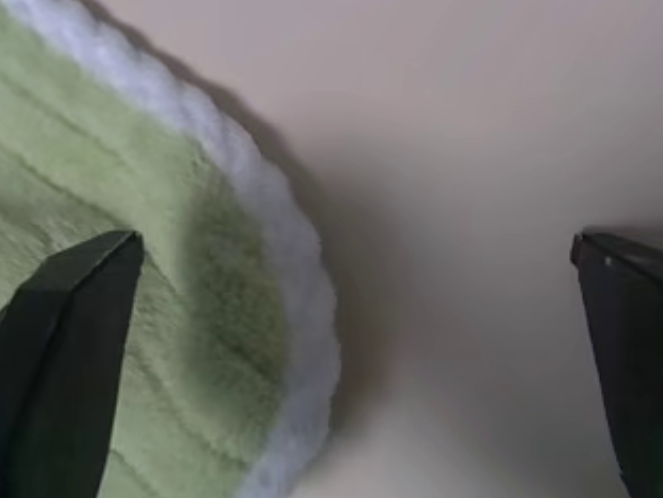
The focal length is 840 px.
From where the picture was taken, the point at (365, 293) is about 14.9cm away.
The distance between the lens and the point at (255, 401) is 14.4cm.
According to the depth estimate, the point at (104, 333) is 10.7cm from the camera.
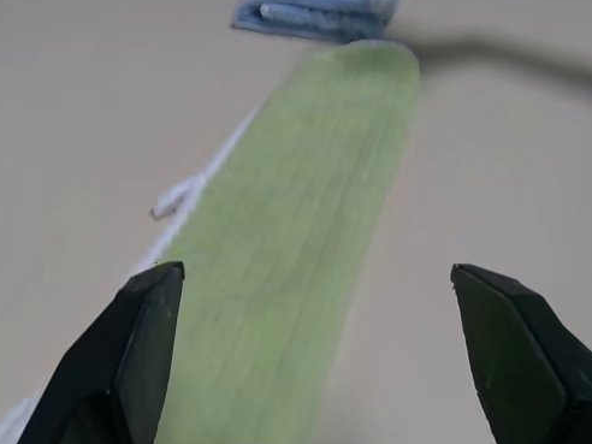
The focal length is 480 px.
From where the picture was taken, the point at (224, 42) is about 50.1cm away.
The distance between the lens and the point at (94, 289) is 26.6cm.
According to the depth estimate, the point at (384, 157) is 35.7cm from the camera.
